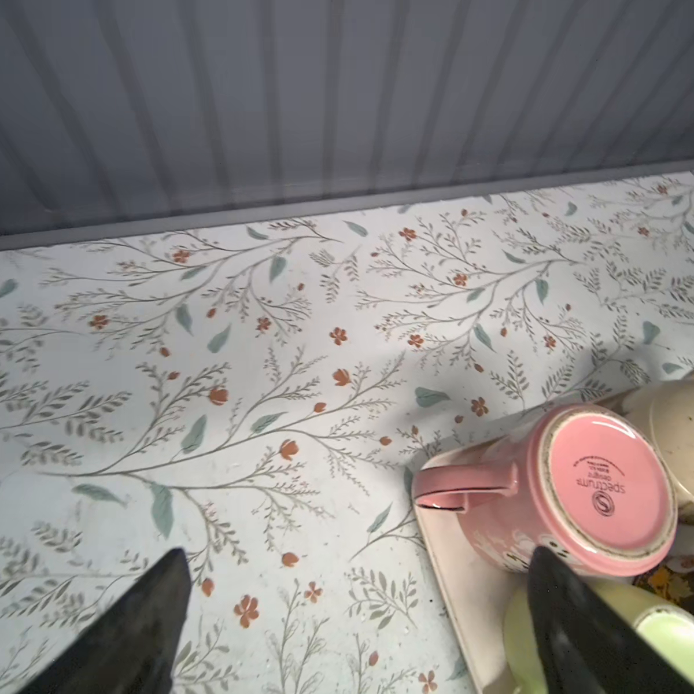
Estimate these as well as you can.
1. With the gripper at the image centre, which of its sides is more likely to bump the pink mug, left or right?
right
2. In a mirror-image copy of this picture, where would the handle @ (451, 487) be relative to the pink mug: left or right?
right
